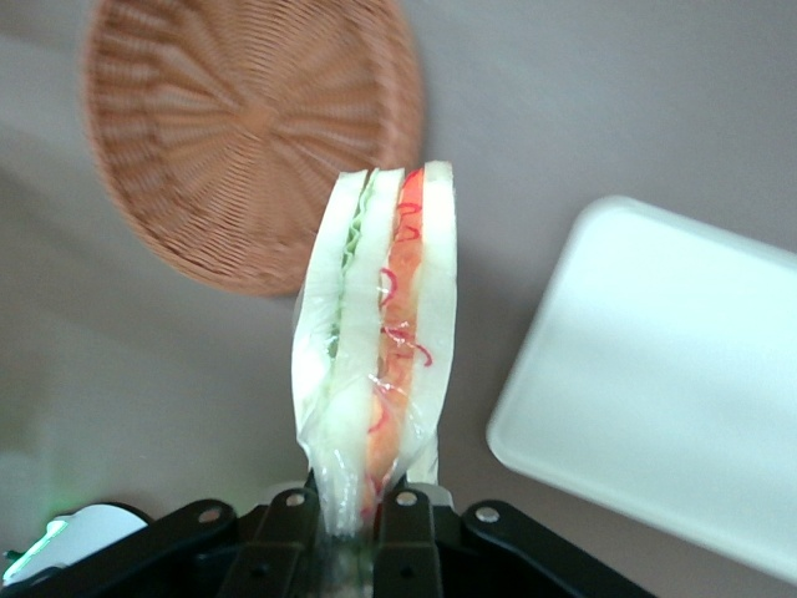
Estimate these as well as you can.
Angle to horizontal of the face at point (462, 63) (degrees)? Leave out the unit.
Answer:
0
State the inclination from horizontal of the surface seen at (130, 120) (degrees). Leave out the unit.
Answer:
50
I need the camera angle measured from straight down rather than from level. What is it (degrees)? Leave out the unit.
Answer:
19
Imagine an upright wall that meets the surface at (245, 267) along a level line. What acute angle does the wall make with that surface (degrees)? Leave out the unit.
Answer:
35
